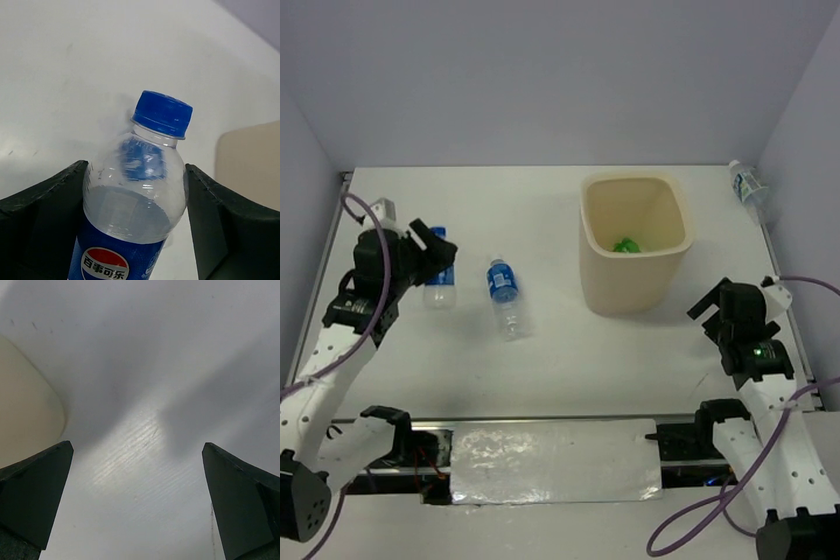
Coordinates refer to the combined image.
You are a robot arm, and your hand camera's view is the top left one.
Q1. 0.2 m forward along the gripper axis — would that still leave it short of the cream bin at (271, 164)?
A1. no

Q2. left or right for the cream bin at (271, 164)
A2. right

